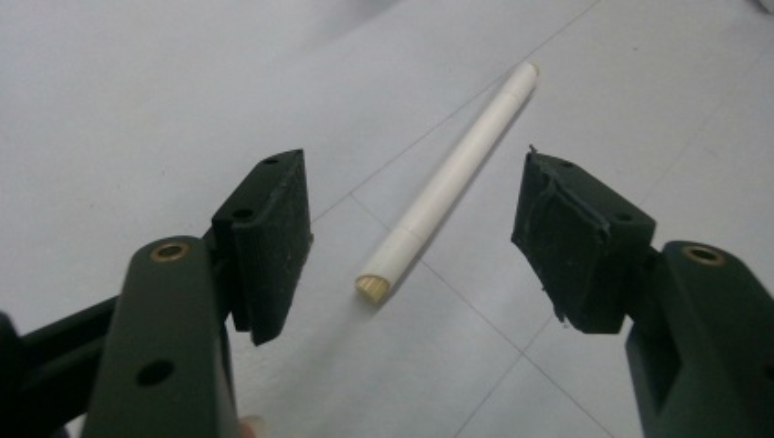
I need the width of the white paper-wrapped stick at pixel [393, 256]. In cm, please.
Probably around 1.2 centimeters.

